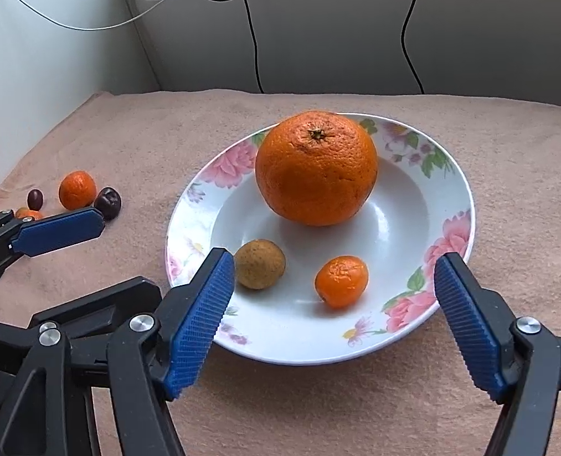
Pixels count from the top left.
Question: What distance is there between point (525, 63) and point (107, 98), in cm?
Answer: Approximately 60.4 cm

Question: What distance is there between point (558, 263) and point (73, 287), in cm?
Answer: Approximately 33.2 cm

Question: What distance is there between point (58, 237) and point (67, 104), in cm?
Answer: Approximately 41.5 cm

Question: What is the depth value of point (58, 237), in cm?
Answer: Approximately 16.4 cm

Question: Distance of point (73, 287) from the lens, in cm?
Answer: Approximately 23.2 cm

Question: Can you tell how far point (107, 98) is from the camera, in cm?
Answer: Approximately 46.6 cm

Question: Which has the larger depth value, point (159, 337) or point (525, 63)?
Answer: Point (525, 63)

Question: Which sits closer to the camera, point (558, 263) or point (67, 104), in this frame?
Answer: Point (558, 263)

